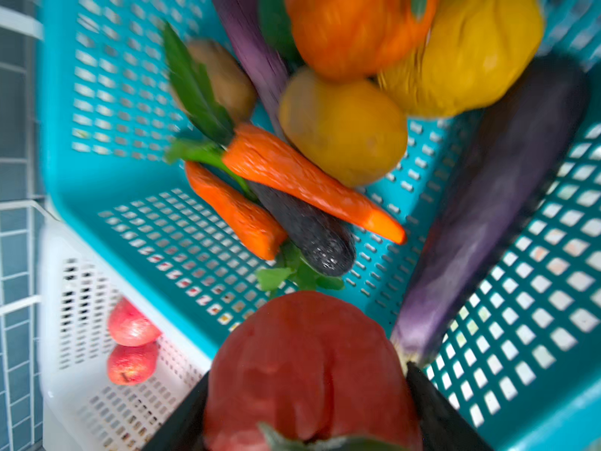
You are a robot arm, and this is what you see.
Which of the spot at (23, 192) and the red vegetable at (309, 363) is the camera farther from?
The spot at (23, 192).
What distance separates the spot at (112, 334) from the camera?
29 centimeters.
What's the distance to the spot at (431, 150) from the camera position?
18 centimeters.
